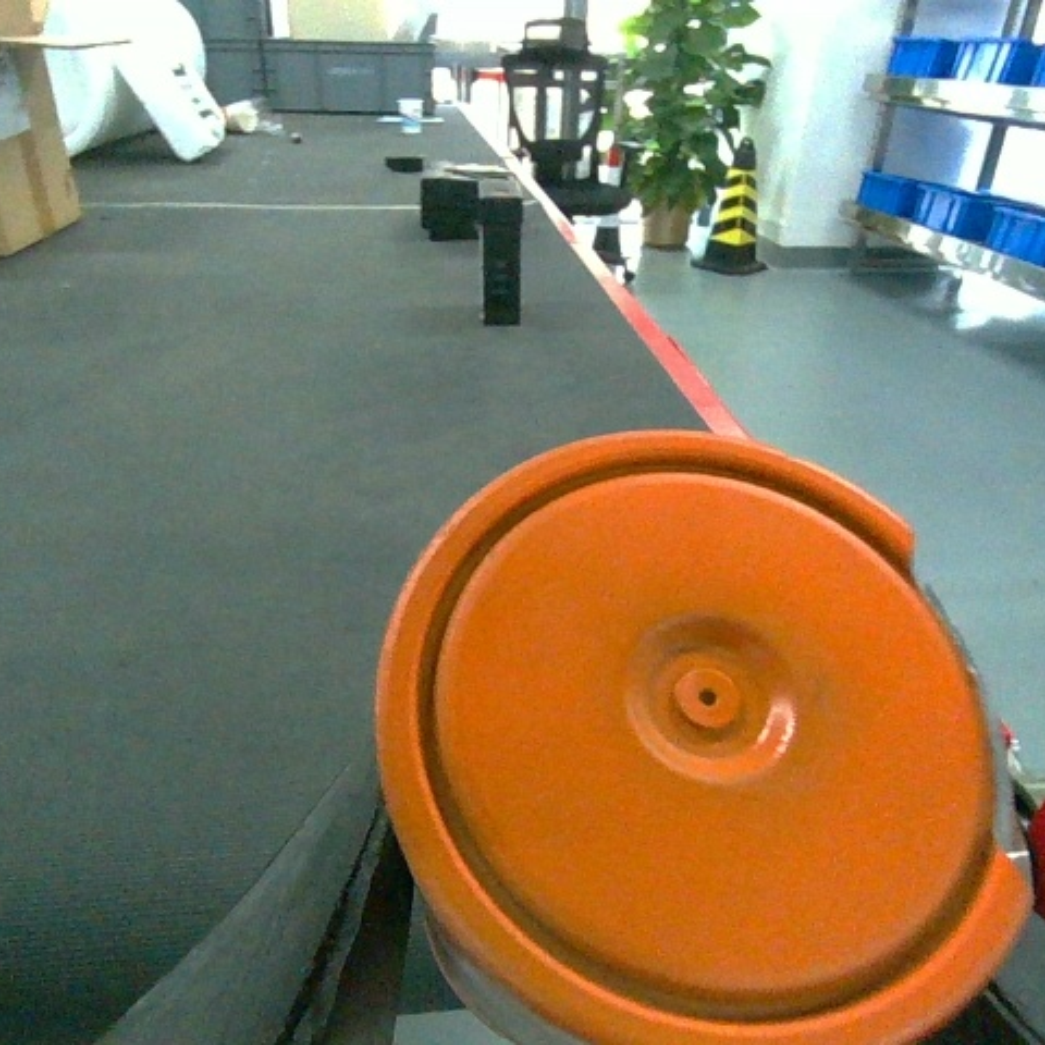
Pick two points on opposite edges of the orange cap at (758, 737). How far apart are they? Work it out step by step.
True span ≈ 4.5 cm
Opposite edges: (396, 828), (973, 684)
Apparent span = √((973 − 396)² + (828 − 684)²) = 595 px
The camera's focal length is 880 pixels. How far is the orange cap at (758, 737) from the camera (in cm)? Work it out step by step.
Distance from the camera = focal length × true span / apparent span = 880 × 4.5 / 595 = 6.7 cm
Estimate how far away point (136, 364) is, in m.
0.821
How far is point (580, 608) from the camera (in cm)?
6.6
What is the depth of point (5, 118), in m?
1.122
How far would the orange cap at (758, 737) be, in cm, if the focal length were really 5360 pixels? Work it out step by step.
Distance from the camera = focal length × true span / apparent span = 5360 × 4.5 / 595 = 40.5 cm
